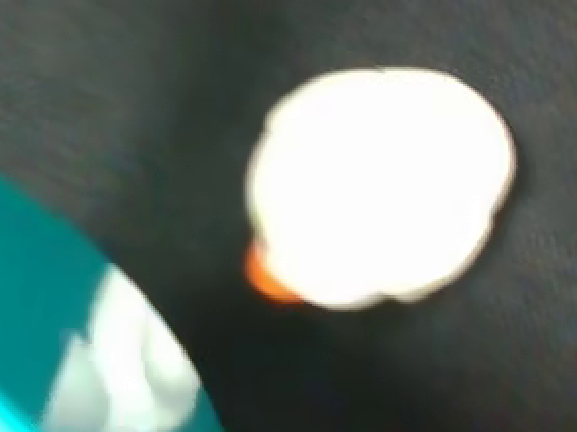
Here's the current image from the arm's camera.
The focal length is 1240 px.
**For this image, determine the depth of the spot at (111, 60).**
The distance between the lens and the spot at (111, 60) is 24.8 cm.

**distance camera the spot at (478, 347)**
The distance between the camera and the spot at (478, 347) comes out to 26.6 cm.

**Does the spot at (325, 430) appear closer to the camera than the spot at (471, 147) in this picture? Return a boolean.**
False

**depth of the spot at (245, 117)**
The depth of the spot at (245, 117) is 25.2 cm.

